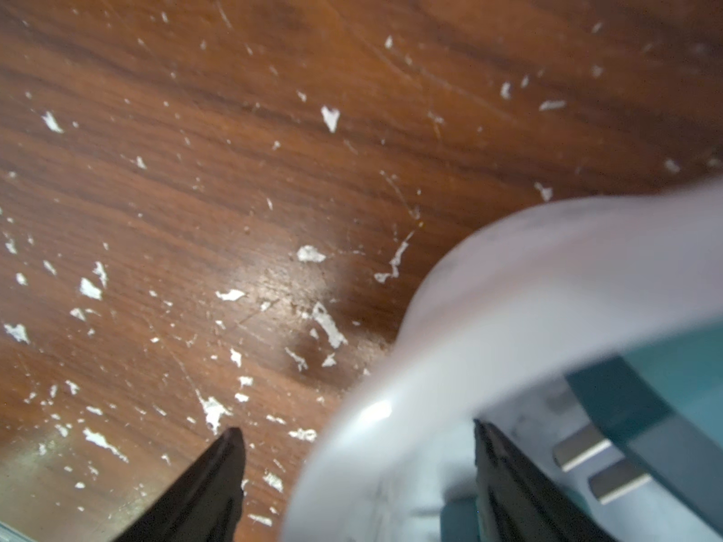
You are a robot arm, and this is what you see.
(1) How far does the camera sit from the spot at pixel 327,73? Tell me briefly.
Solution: The spot at pixel 327,73 is at a depth of 0.077 metres.
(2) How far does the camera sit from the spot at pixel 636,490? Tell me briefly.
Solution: The spot at pixel 636,490 is at a depth of 0.099 metres.
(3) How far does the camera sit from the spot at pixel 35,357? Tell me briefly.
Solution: The spot at pixel 35,357 is at a depth of 0.138 metres.
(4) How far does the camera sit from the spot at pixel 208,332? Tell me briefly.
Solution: The spot at pixel 208,332 is at a depth of 0.111 metres.
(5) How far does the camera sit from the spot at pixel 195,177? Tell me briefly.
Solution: The spot at pixel 195,177 is at a depth of 0.092 metres.
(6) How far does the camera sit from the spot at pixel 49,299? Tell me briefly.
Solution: The spot at pixel 49,299 is at a depth of 0.123 metres.
